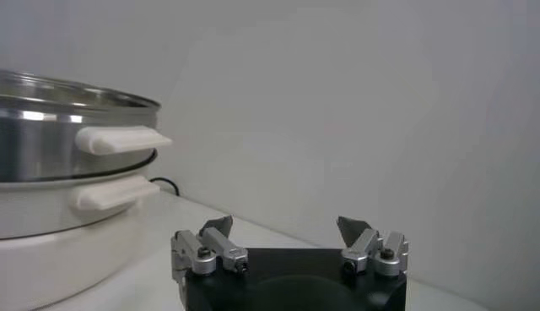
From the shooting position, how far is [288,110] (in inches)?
21.03

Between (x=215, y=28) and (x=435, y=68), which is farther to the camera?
(x=215, y=28)

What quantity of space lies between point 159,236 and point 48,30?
67.2 cm

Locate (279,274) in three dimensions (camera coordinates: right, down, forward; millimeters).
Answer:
(3, 60, 145)

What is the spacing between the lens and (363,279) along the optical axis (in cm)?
14.4

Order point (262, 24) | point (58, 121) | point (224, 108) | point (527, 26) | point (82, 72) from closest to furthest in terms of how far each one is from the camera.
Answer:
point (58, 121) < point (527, 26) < point (262, 24) < point (224, 108) < point (82, 72)

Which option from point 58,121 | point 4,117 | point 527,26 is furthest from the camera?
point 527,26

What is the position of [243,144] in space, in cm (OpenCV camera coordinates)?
(-6.1, -2.8, 57.6)

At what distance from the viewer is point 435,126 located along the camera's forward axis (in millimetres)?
449

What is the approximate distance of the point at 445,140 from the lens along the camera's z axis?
44.7 centimetres

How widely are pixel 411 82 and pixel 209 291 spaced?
45.3cm

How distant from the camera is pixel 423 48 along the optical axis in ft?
1.45

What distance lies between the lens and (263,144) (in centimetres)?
56.1

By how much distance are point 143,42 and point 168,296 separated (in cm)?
55.0

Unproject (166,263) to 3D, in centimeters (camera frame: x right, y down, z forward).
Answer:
(-15.5, 15.1, 40.4)

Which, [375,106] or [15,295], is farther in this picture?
[375,106]

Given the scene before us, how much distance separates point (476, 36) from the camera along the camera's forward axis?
417mm

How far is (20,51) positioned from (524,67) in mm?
1147

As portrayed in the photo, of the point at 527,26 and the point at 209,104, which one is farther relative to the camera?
the point at 209,104

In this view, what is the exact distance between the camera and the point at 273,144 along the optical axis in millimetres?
553

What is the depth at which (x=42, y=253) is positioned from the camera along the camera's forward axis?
27.0 centimetres

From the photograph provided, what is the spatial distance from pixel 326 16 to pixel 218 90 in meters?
0.25

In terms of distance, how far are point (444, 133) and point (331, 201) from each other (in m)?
0.22
